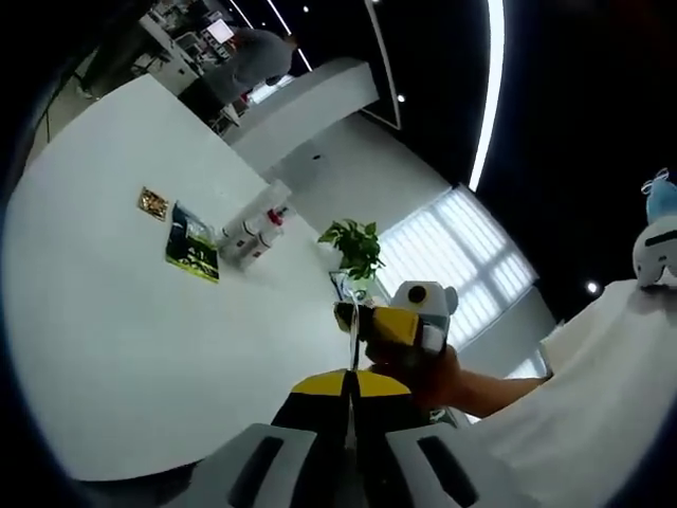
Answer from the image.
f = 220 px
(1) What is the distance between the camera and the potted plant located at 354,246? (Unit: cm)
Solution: 123 cm
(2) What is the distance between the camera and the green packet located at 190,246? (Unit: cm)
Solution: 31 cm
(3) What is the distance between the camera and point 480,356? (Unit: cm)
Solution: 219 cm
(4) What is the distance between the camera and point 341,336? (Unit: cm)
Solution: 76 cm
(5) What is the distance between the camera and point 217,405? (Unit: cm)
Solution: 19 cm
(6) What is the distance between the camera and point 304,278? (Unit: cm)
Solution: 80 cm
